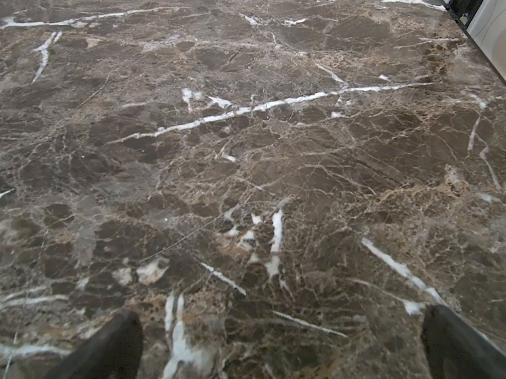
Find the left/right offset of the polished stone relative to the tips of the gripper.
left 7 millimeters
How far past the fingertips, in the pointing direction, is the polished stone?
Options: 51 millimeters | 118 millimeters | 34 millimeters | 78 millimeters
118 millimeters
